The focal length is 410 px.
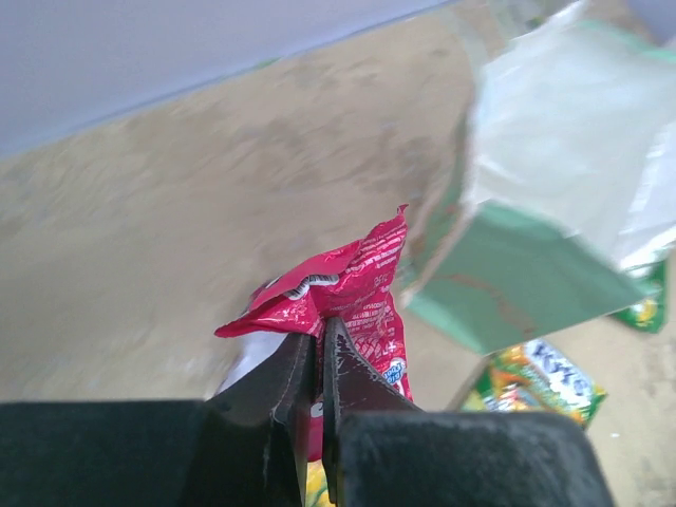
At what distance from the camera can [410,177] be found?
52.0 cm

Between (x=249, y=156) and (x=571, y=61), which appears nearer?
(x=571, y=61)

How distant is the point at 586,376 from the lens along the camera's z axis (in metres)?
0.464

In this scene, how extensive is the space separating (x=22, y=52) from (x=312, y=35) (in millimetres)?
326

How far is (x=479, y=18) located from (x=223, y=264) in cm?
54.4

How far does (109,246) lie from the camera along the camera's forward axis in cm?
42.3

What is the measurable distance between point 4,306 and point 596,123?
584 millimetres

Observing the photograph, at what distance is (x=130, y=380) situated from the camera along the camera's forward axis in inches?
15.34

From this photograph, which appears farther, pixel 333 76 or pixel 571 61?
pixel 333 76

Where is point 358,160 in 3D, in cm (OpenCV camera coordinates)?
(1.9, -12.1, 51.3)

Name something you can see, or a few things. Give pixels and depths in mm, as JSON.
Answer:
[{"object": "red packet", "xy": [354, 290], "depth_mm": 144}]

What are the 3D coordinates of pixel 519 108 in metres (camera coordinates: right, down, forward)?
(0.174, -0.147, 0.404)

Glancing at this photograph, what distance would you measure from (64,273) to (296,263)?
23.2 centimetres

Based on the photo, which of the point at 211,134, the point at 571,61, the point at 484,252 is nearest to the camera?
the point at 484,252

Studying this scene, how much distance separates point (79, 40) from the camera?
38.8 cm

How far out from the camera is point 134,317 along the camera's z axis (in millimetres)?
407

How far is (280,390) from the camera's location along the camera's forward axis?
8.3 centimetres

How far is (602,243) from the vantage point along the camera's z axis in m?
0.314
